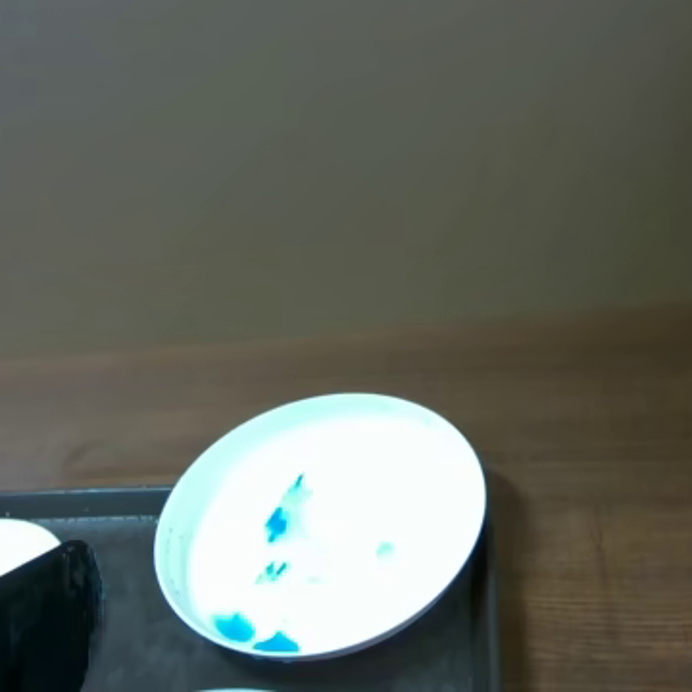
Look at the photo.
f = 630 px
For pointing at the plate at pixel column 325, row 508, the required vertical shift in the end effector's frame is down.
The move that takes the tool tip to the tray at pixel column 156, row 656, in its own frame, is 11.9 cm to the left, 19.3 cm down and 13.9 cm forward.
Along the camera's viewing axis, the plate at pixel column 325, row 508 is 36.4 cm out.
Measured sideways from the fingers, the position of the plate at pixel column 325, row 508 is 4.5 cm to the left.
